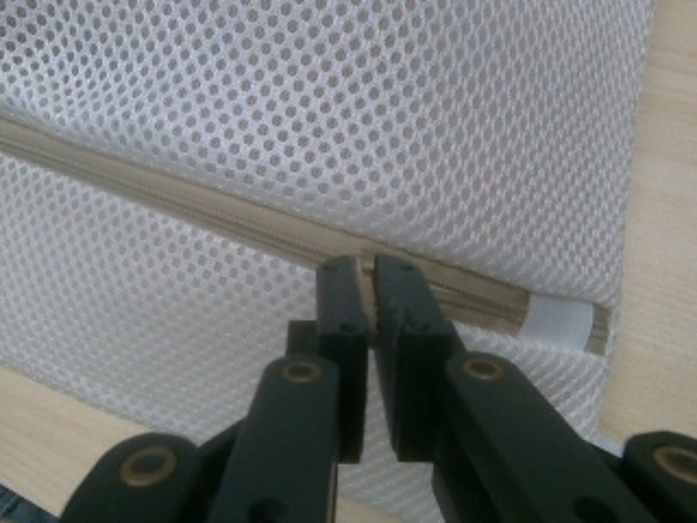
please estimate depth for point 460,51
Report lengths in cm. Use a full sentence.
Point 460,51 appears at a camera distance of 11.7 cm.
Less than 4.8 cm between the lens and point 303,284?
no
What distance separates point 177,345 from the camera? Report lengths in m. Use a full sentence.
In camera coordinates, point 177,345 has a depth of 0.125 m.
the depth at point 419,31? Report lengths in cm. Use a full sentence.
The estimated depth of point 419,31 from the camera is 9.3 cm.
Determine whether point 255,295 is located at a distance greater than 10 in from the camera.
no
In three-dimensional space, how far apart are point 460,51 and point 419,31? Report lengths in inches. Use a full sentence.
The Euclidean distance from point 460,51 to point 419,31 measures 1.1 in.
